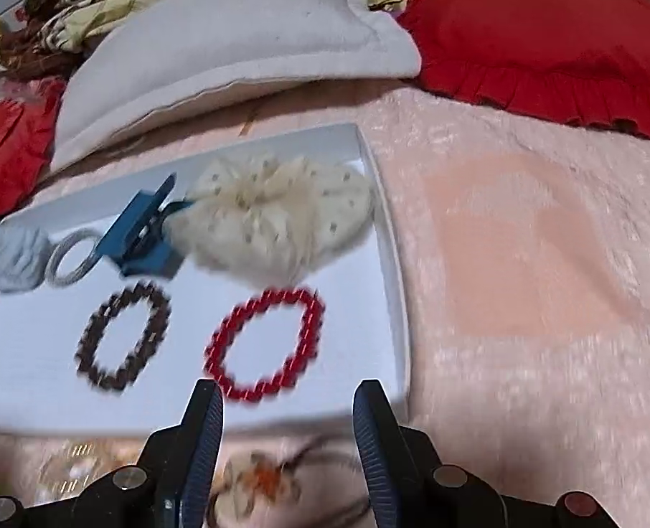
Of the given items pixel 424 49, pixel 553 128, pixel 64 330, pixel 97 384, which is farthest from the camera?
pixel 424 49

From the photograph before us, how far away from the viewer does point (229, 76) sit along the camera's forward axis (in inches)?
13.76

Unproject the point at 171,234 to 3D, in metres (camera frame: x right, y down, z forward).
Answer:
(-0.089, -0.017, 0.245)

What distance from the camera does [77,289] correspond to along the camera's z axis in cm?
28.8

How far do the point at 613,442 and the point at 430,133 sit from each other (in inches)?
9.28

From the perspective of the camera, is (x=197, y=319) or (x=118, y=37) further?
(x=118, y=37)

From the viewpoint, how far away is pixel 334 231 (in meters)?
0.245

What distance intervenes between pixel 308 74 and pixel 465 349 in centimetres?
25.5

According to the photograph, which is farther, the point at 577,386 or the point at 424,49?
the point at 424,49

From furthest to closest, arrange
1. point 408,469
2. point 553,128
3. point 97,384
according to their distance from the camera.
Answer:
point 553,128 > point 97,384 > point 408,469

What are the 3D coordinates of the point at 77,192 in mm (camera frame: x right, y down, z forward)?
(-207, -62, 327)

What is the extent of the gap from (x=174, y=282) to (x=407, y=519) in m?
0.231

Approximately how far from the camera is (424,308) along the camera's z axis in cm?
22.3

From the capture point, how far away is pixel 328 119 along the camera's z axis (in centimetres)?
36.8

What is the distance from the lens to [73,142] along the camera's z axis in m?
0.387

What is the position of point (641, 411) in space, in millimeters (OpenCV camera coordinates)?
(148, 65, 157)

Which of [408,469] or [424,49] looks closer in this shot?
[408,469]

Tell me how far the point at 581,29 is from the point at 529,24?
0.047m

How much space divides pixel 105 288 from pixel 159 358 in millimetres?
86

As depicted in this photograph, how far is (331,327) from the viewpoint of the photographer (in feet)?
0.745

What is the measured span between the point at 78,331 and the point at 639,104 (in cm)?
45.6

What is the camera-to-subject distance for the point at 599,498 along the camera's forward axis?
0.458 feet

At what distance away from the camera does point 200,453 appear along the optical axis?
8.6 cm
